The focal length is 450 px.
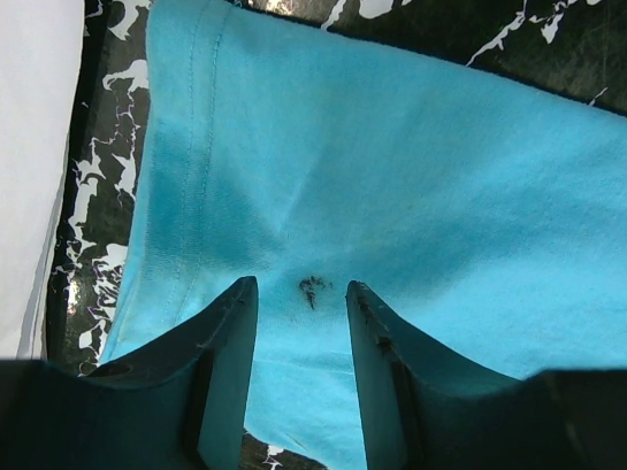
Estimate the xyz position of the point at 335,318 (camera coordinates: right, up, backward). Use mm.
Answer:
(8, -32, -171)

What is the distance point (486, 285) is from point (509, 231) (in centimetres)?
2.1

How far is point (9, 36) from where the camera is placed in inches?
5.37

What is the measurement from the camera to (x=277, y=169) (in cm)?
14.4

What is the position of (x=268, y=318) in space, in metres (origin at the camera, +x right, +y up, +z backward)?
(-0.017, -0.032, -0.174)

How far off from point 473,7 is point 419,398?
102 millimetres

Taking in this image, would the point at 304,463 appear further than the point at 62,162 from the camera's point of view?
Yes

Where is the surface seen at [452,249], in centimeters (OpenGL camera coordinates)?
(4.6, -0.5, -14.9)

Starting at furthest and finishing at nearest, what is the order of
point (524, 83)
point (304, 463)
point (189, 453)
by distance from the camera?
point (304, 463) > point (524, 83) > point (189, 453)

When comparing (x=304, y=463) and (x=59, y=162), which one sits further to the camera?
(x=304, y=463)

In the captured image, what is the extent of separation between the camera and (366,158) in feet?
0.46

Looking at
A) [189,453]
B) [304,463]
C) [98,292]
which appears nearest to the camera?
[189,453]

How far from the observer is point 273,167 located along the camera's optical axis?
0.14 m

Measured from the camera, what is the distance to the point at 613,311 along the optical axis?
0.498 feet

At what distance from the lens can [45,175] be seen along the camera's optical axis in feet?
0.54

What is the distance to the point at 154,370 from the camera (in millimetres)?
73

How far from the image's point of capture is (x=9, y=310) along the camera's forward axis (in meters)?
0.21

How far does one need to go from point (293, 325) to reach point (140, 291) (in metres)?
0.06

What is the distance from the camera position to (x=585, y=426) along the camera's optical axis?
0.03 meters

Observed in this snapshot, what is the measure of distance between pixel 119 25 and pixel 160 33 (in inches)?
1.15

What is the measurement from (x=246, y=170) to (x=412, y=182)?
53mm

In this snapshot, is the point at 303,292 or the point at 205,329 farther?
the point at 303,292

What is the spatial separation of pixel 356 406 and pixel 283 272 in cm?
8.2
